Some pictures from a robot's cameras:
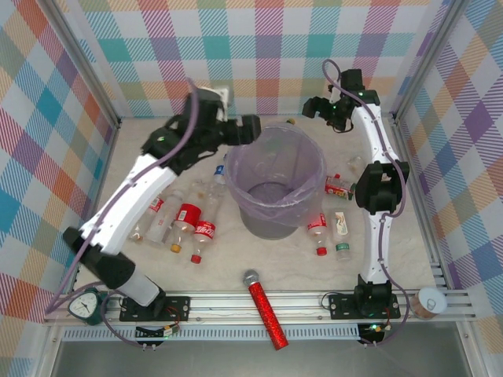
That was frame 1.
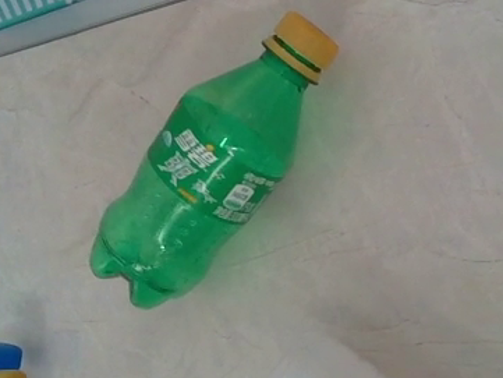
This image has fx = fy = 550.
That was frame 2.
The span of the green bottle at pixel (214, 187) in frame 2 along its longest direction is 14.5 centimeters.
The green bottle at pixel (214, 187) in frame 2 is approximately 5.5 centimeters in width.
